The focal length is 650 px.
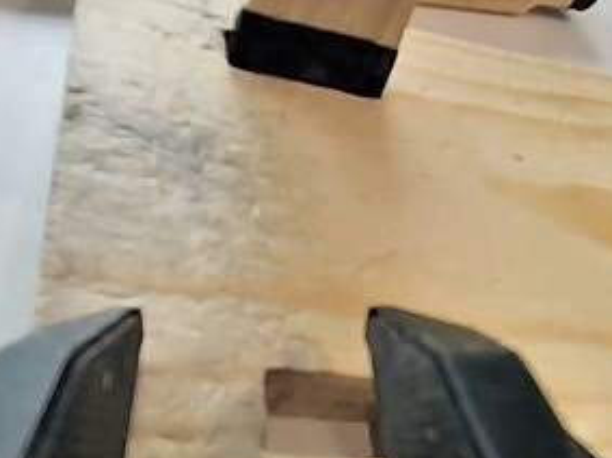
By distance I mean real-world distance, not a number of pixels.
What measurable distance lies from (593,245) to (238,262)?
8.7cm

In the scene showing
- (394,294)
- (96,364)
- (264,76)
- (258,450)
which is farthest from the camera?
(264,76)

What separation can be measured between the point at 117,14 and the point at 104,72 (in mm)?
24

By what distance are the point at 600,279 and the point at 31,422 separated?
13.0 cm

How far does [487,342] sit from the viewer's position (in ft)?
0.258

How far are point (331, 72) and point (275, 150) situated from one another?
32 mm

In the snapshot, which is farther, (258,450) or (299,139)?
(299,139)

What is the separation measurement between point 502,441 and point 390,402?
0.076 ft

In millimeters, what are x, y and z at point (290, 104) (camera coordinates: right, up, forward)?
(-4, 29, 162)

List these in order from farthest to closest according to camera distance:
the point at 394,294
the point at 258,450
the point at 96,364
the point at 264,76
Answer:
the point at 264,76 > the point at 394,294 > the point at 258,450 > the point at 96,364

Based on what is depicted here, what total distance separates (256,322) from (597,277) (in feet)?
0.269

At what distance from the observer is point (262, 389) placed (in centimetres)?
11.0

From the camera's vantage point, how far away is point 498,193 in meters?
0.164

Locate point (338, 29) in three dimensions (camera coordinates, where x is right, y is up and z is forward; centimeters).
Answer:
(0.7, 4.7, 16.6)

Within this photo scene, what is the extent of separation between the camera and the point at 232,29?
176mm

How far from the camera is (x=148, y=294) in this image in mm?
114

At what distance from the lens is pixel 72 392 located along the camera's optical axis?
67mm

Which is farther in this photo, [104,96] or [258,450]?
[104,96]

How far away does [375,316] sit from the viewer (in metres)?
0.094

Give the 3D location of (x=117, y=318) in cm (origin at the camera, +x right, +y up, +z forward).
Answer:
(-2.6, -1.2, 8.6)

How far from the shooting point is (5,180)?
14.1cm

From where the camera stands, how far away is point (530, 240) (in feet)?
0.510

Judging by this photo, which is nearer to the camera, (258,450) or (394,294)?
(258,450)
